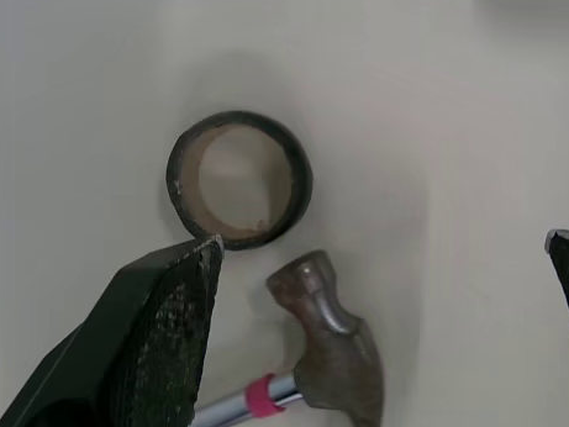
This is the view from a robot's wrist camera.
width of the black tape roll (centimeters) = 4.1
the black tape roll observed depth (centimeters) = 14.2
